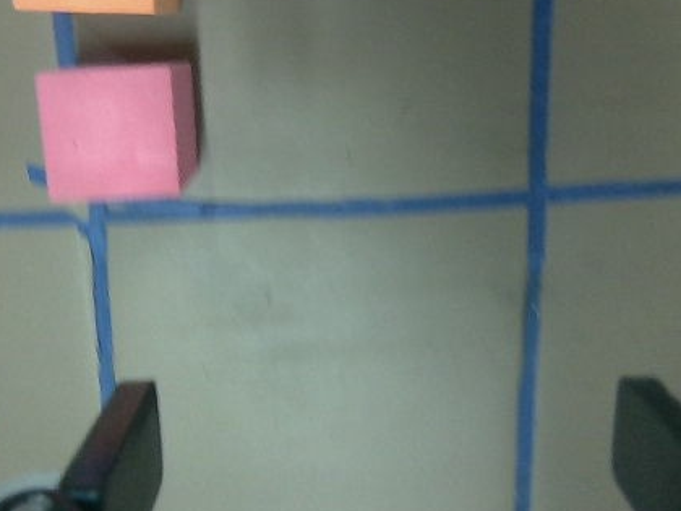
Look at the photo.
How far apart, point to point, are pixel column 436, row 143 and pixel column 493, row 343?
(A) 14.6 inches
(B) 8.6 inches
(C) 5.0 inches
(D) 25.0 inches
(C) 5.0 inches
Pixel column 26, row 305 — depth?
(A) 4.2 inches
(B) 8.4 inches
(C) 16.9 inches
(C) 16.9 inches
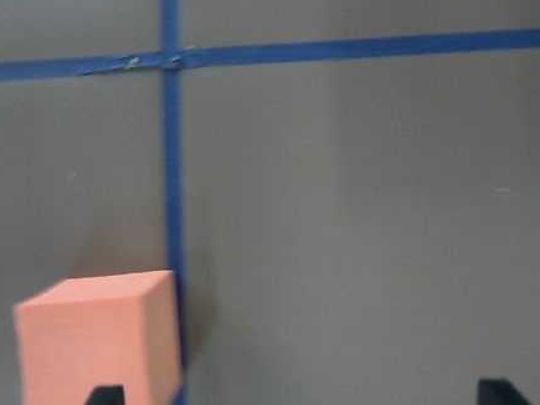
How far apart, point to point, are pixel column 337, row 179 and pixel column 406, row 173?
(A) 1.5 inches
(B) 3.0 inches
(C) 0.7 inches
(A) 1.5 inches
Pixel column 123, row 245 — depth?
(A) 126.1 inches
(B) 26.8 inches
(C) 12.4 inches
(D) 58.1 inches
(C) 12.4 inches
